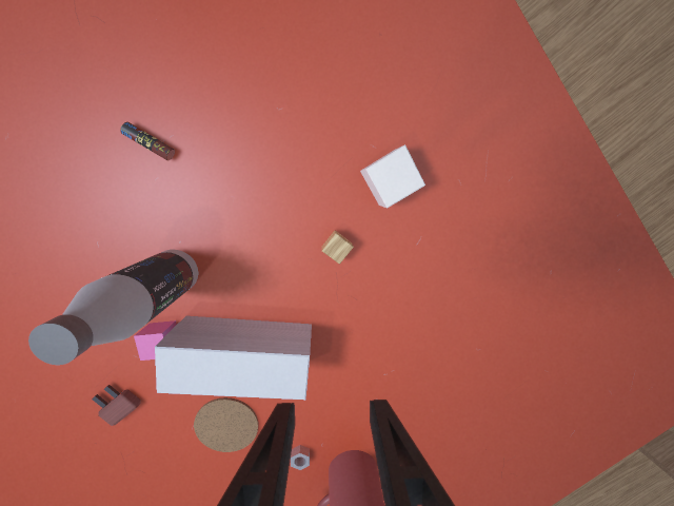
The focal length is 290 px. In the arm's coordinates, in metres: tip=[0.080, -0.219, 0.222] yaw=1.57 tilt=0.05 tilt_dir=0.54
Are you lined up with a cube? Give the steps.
Cube: pixel (337, 247)
Going straight down, the gripper lands at: (323, 248)
Offset right in the picture ≈ 0.015 m
Offset up in the picture ≈ 0.006 m
Picture right, in the arm's axes = (cos(yaw), sin(yaw)) = (cos(1.57), sin(1.57)) = (0.001, 1.000)
Picture up, in the arm's axes = (-sin(yaw), cos(yaw)) = (-1.000, 0.001)
Move = offset right * picture right + offset up * picture up = 0.015 * (0.001, 1.000) + 0.006 * (-1.000, 0.001) = (-0.006, 0.015) m
Target = tip + move = (0.080, -0.219) + (-0.006, 0.015) = (0.074, -0.204) m
Distance to move = sqrt((-0.006)^2 + 0.015^2) = 0.016 m
Lined up (within 0.02 m)? 0.016 < 0.02, so yes
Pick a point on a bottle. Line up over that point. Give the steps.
Bottle: pixel (115, 307)
Going straight down, the gripper lands at: (323, 248)
Offset right in the picture ≈ -0.160 m
Offset up in the picture ≈ -0.014 m
Picture right, in the arm's axes = (cos(yaw), sin(yaw)) = (cos(1.57), sin(1.57)) = (0.001, 1.000)
Picture up, in the arm's axes = (-sin(yaw), cos(yaw)) = (-1.000, 0.001)
Move = offset right * picture right + offset up * picture up = -0.160 * (0.001, 1.000) + (-0.014) * (-1.000, 0.001) = (0.014, -0.160) m
Target = tip + move = (0.080, -0.219) + (0.014, -0.160) = (0.094, -0.379) m
Distance to move = sqrt(0.014^2 + (-0.160)^2) = 0.161 m
Lined up already (within 0.02 m)? 0.161 >= 0.02, so no
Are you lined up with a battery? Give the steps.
Battery: pixel (147, 140)
Going straight down, the gripper lands at: (323, 248)
Offset right in the picture ≈ -0.179 m
Offset up in the picture ≈ 0.120 m
Picture right, in the arm's axes = (cos(yaw), sin(yaw)) = (cos(1.57), sin(1.57)) = (0.001, 1.000)
Picture up, in the arm's axes = (-sin(yaw), cos(yaw)) = (-1.000, 0.001)
Move = offset right * picture right + offset up * picture up = -0.179 * (0.001, 1.000) + 0.120 * (-1.000, 0.001) = (-0.120, -0.179) m
Target = tip + move = (0.080, -0.219) + (-0.120, -0.179) = (-0.040, -0.398) m
Distance to move = sqrt((-0.120)^2 + (-0.179)^2) = 0.216 m
Lined up (within 0.02 m)? 0.216 >= 0.02, so no
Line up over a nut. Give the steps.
Nut: pixel (300, 458)
Going straight down, the gripper lands at: (323, 248)
Offset right in the picture ≈ -0.039 m
Offset up in the picture ≈ -0.308 m
Picture right, in the arm's axes = (cos(yaw), sin(yaw)) = (cos(1.57), sin(1.57)) = (0.001, 1.000)
Picture up, in the arm's axes = (-sin(yaw), cos(yaw)) = (-1.000, 0.001)
Move = offset right * picture right + offset up * picture up = -0.039 * (0.001, 1.000) + (-0.308) * (-1.000, 0.001) = (0.308, -0.039) m
Target = tip + move = (0.080, -0.219) + (0.308, -0.039) = (0.388, -0.258) m
Distance to move = sqrt(0.308^2 + (-0.039)^2) = 0.310 m
Lined up already (within 0.02 m)? 0.310 >= 0.02, so no
